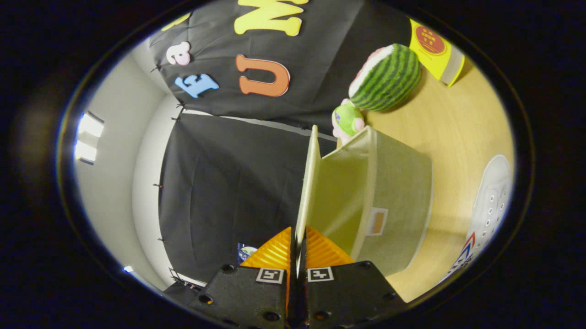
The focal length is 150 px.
**Distance of the watermelon plush at 387,77 from the lens?**
The estimated depth of the watermelon plush at 387,77 from the camera is 9.3in.

**Which of the spot at pixel 217,125 and the small green-pink plush toy at 348,119 is the camera farther from?**
Of the spot at pixel 217,125 and the small green-pink plush toy at 348,119, the one sitting further away is the spot at pixel 217,125.

**What's the distance from my viewpoint to the spot at pixel 258,211?**
Looking through the camera, the spot at pixel 258,211 is about 38.4in away.

